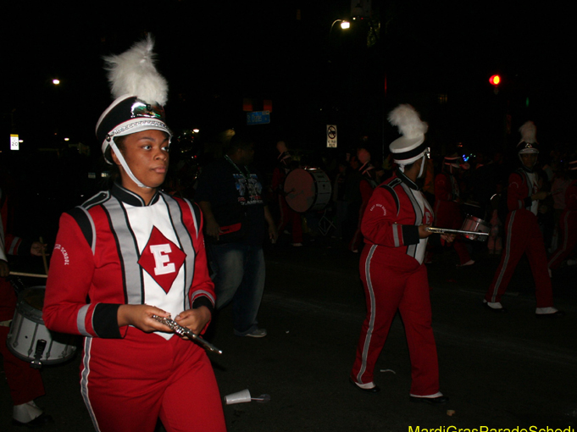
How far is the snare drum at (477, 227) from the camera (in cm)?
459.8
